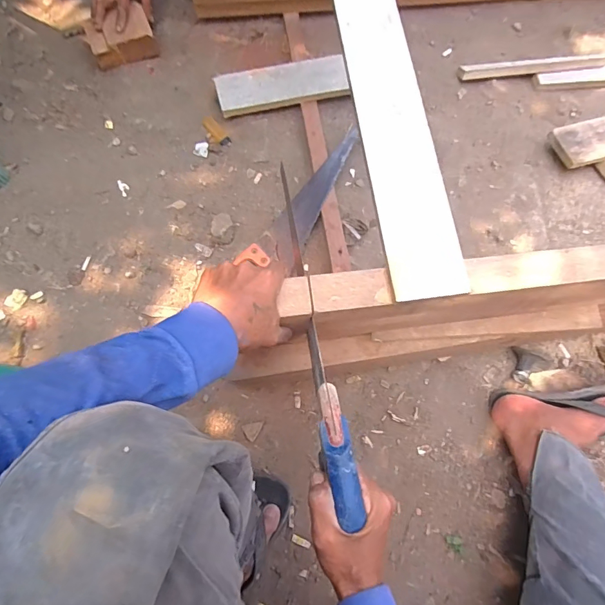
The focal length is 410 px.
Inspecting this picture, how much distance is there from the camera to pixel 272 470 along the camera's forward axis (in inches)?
27.05

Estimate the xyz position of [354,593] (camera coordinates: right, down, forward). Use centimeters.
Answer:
(5.0, 27.6, 38.1)

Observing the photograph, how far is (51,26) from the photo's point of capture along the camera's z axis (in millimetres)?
907

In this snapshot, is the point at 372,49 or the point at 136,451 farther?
the point at 372,49

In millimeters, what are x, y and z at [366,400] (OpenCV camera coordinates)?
(114, 175, 726)

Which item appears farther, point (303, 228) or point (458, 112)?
point (458, 112)

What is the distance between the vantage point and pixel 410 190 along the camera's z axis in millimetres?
500

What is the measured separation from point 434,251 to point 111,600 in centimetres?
43.1

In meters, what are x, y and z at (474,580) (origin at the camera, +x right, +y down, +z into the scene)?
(0.273, 0.441, 0.634)

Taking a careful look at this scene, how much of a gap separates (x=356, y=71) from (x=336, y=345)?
37.3 cm

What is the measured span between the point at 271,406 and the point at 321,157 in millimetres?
499

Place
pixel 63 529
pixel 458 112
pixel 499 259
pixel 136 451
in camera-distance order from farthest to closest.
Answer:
pixel 458 112 > pixel 499 259 > pixel 136 451 > pixel 63 529

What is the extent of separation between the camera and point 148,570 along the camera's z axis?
0.644 feet

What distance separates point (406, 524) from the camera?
25.93 inches

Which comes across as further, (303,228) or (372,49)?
(303,228)

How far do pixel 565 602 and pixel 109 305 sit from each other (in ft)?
2.632

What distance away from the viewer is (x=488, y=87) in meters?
0.909

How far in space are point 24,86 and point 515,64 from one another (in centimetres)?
104.2

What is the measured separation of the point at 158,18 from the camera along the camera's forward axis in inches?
35.92

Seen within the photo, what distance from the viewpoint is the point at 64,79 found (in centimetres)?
88.1

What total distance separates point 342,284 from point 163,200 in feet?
1.662

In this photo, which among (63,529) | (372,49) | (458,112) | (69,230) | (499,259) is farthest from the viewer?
(458,112)

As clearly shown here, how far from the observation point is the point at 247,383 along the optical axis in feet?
2.394
